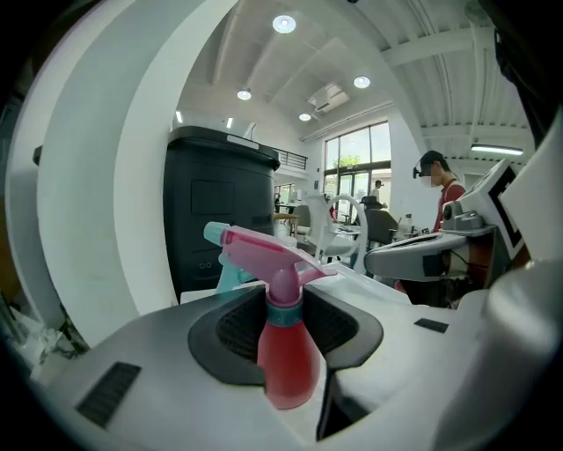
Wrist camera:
Please tell me the depth of pixel (377, 166) as seen from the camera.
4024 millimeters or so.

camera-to-pixel (308, 149) minus camera-to-pixel (227, 195)?
It's 5874 millimeters farther away.

Depth of pixel (174, 247) from the viewer?
Approximately 385 millimeters.

What is the distance between pixel (182, 157) and pixel (308, 149), measured point to point?
Somewhere around 7247 millimeters.

I'd like the distance from the camera to pixel (182, 157).
Roughly 360 millimeters from the viewpoint.

What's the length of the vector from pixel (377, 166) to pixel (227, 195)?
Best guess: 5491 millimeters.

What's the distance to pixel (160, 236) from the camera position?
Estimated at 289 millimeters.

How far is pixel (160, 236) to pixel (390, 129)?
My estimate is 5925 millimeters.

